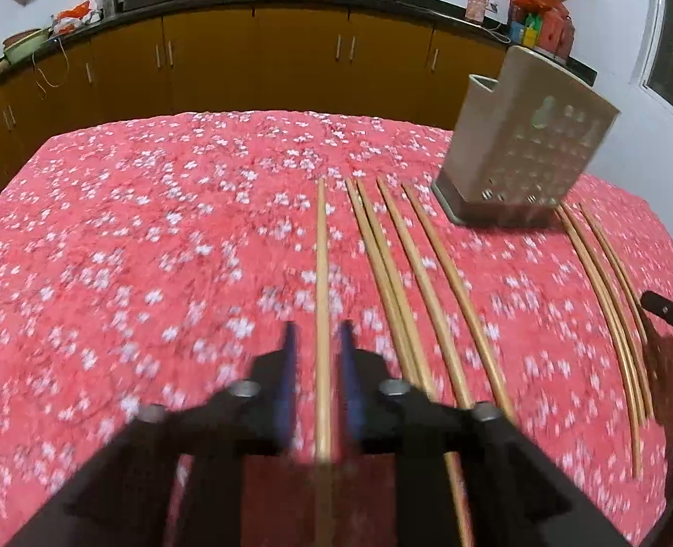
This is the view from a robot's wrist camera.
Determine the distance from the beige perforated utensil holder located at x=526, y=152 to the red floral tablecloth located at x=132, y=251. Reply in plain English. The 3D distance between the beige perforated utensil holder located at x=526, y=152 and the red floral tablecloth located at x=132, y=251 comes to 27.8 cm.
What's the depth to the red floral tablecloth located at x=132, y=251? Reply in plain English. The depth of the red floral tablecloth located at x=132, y=251 is 16.6 cm.
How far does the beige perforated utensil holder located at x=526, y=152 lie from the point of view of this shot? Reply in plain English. From the lens, the beige perforated utensil holder located at x=526, y=152 is about 17.1 cm away.
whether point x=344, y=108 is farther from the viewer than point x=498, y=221 Yes.
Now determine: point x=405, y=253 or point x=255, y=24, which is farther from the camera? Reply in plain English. Of the pair point x=405, y=253 and point x=255, y=24, the one farther out is point x=255, y=24.
